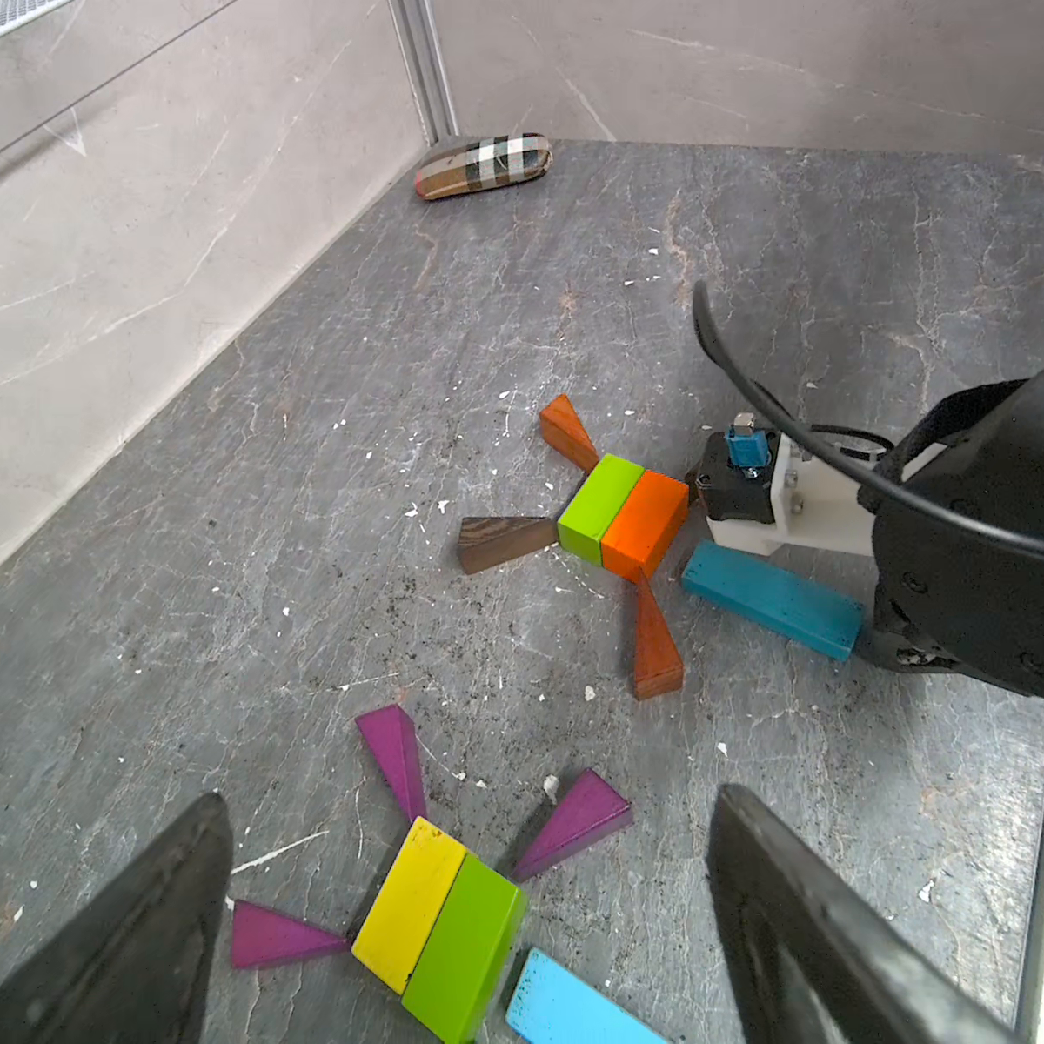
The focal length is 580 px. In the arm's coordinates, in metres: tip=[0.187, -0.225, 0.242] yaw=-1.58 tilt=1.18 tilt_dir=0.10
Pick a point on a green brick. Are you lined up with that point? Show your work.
Green brick: at (456, 976)
Spot straight below the gripper: (599, 951)
Gap right in the picture ≈ -0.059 m
Gap up in the picture ≈ -0.010 m
Picture right, in the arm's axes = (cos(yaw), sin(yaw)) = (cos(-1.58), sin(-1.58)) = (-0.009, -1.000)
Picture up, in the arm's axes = (-sin(yaw), cos(yaw)) = (1.000, -0.009)
Move = gap right × picture right + gap up × picture up = -0.059 × (-0.009, -1.000) + (-0.010) × (1.000, -0.009) = (-0.009, 0.059) m
New position = tip + move = (0.187, -0.225) + (-0.009, 0.059) = (0.178, -0.166) m
Distance to move = √((-0.009)² + 0.059²) = 0.060 m
Lined up (within 0.02 m)? 0.060 ≥ 0.02, so no
